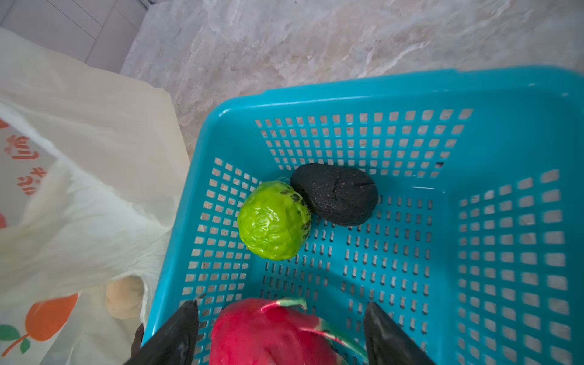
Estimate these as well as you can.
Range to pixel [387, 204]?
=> It's 0.221 metres away.
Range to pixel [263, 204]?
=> It's 0.194 metres away.
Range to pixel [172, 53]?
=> It's 0.469 metres away.
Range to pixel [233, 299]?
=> It's 0.232 metres away.
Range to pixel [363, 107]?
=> It's 0.152 metres away.
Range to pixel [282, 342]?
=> It's 0.154 metres away.
